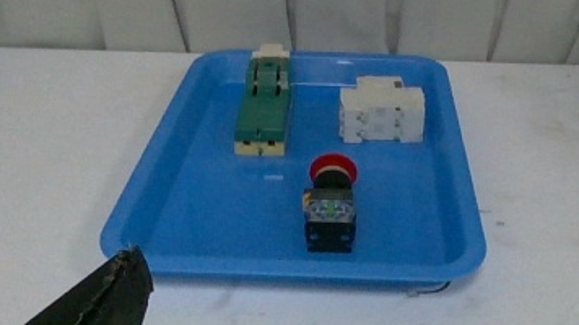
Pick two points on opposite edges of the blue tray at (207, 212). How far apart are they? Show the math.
Physical size: about 26.2 cm
Edges: (140, 160), (469, 174)
Size in pixels = sqrt((469 - 140)^2 + (174 - 160)^2) = 329 px
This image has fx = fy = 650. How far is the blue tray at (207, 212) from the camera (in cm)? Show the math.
Depth = focal length * physical size / size in pixels = 650 * 26.2 / 329 = 51.8 cm
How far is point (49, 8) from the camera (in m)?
0.731
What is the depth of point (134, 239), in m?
0.460
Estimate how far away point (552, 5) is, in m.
0.698
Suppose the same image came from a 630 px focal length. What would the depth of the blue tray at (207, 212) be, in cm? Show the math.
Depth = focal length * physical size / size in pixels = 630 * 26.2 / 329 = 50.2 cm
